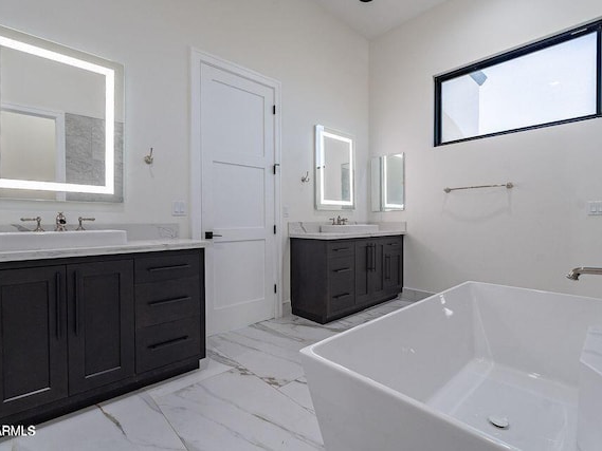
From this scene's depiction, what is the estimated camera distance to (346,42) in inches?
157

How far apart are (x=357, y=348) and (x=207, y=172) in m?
1.98

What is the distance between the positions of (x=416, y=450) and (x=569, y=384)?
152 centimetres

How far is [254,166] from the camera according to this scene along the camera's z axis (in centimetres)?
304

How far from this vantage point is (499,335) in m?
2.02

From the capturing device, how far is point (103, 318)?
169cm

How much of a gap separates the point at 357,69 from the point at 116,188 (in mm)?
3374

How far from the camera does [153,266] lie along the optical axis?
74.5 inches

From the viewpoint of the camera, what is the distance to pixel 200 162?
8.65 ft

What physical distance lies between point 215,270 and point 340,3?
330 cm

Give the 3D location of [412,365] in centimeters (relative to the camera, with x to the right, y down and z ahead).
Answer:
(57, 72, 159)

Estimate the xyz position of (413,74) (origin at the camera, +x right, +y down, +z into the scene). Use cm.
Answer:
(137, -185, 383)

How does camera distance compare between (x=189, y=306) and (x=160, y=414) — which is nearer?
(x=160, y=414)

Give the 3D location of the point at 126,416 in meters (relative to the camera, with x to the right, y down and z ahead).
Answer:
(-0.91, 0.99, 1.61)

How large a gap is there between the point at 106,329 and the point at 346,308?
2.15 metres

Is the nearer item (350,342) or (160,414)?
(350,342)

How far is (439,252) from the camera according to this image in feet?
11.9

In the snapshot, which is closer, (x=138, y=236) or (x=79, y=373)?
(x=79, y=373)

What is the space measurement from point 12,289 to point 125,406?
0.83 m

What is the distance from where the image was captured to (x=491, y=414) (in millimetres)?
1516

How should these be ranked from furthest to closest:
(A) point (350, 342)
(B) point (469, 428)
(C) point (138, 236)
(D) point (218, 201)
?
(D) point (218, 201)
(C) point (138, 236)
(A) point (350, 342)
(B) point (469, 428)

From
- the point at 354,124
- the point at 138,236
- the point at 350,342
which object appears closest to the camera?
the point at 350,342

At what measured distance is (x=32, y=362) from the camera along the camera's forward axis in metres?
1.49
